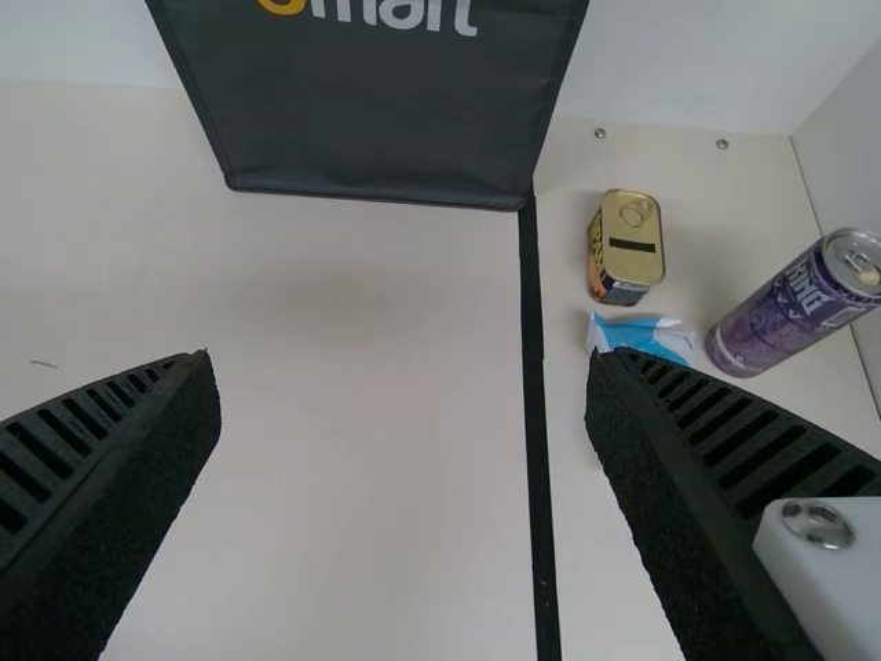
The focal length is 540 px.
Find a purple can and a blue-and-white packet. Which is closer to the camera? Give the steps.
Purple can: pixel (796, 307), depth ≈ 38.1 cm
Blue-and-white packet: pixel (647, 336), depth ≈ 43.8 cm
Comparison: 38.1 < 43.8
Answer: purple can
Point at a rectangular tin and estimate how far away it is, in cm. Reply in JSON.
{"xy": [631, 247], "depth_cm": 47.3}
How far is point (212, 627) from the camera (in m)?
0.369
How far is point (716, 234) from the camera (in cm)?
54.6
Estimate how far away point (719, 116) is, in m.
0.593
